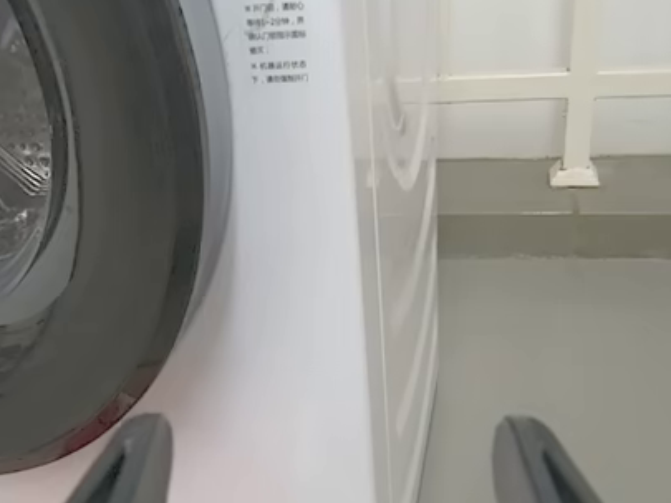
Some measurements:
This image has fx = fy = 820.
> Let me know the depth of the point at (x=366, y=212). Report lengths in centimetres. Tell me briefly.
Roughly 47.2cm.
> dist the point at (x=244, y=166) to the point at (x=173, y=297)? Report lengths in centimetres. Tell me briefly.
Best guess: 8.1cm.
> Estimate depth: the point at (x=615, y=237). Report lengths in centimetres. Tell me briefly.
126.4cm from the camera.
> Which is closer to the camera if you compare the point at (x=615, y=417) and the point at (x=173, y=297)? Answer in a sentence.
It looks like the point at (x=173, y=297) is nearer.
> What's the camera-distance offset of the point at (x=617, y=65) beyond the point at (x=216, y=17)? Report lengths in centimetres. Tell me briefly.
91.8cm, approximately.
